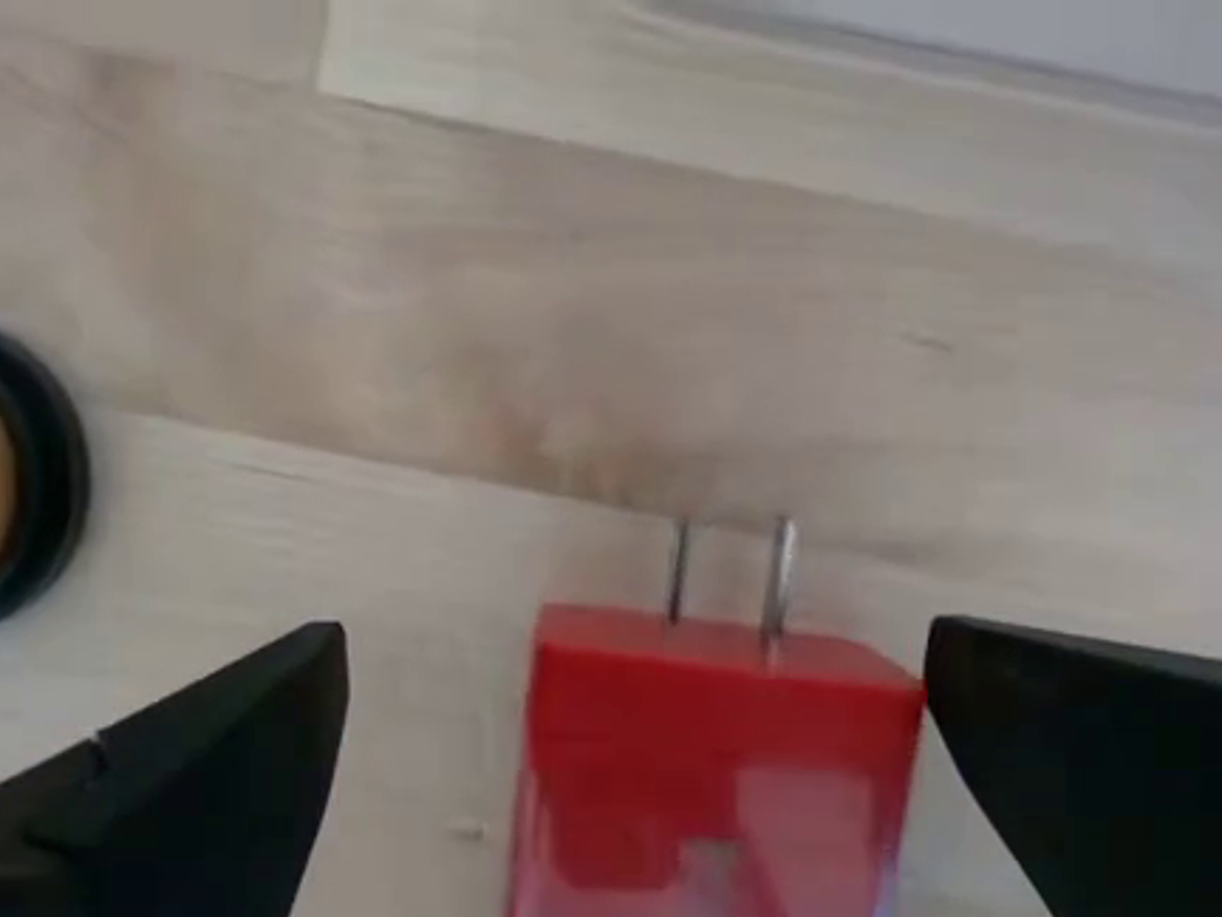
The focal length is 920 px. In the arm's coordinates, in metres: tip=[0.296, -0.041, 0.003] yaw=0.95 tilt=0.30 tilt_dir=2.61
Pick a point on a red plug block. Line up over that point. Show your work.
Red plug block: pixel (719, 751)
Spot straight below the gripper: (651, 661)
Error right in the image ≈ 0.007 m
Error up in the image ≈ -0.008 m
Image right, in the arm's axes = (cos(yaw), sin(yaw)) = (cos(0.95), sin(0.95)) = (0.582, 0.813)
Image up, in the arm's axes = (-sin(yaw), cos(yaw)) = (-0.813, 0.582)
Move = error right · image right + error up · image up = 0.007 · (0.582, 0.813) + (-0.008) · (-0.813, 0.582) = (0.011, 0.001) m
Target = tip + move = (0.296, -0.041) + (0.011, 0.001) = (0.307, -0.040) m
Distance to move = √(0.011² + 0.001²) = 0.011 m
Already lined up (within 0.02 m)? 0.011 < 0.02, so yes
